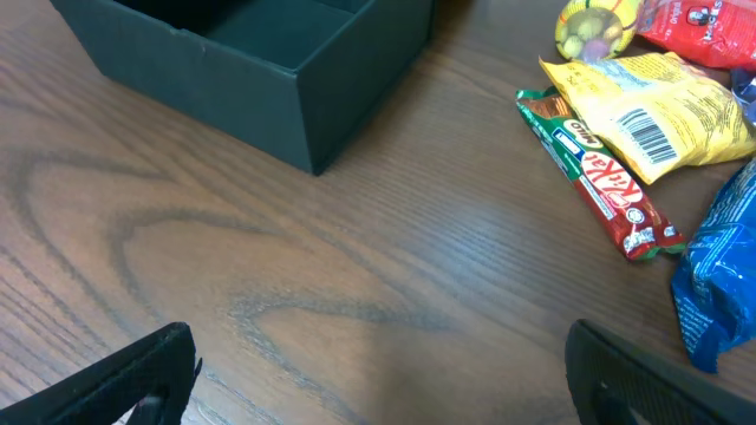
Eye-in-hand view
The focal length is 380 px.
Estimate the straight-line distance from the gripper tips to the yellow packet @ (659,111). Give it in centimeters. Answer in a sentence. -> The distance separating the yellow packet @ (659,111) from the fingertips is 23 centimeters.
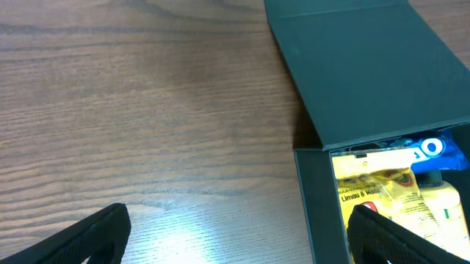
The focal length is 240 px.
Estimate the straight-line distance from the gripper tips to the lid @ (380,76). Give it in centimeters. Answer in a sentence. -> The distance separating the lid @ (380,76) from the fingertips is 24 centimeters.
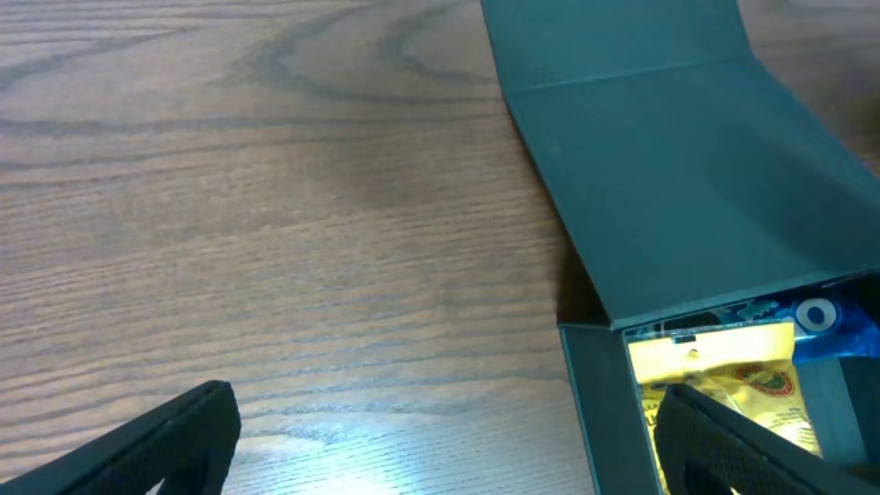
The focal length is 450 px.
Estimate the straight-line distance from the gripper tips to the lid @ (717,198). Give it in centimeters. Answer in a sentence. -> The distance separating the lid @ (717,198) from the fingertips is 24 centimeters.
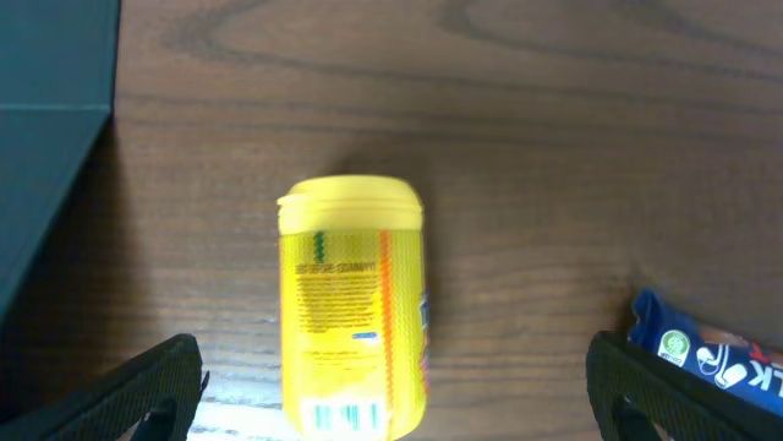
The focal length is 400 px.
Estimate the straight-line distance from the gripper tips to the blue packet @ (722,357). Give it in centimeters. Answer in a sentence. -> The distance separating the blue packet @ (722,357) from the fingertips is 16 centimeters.
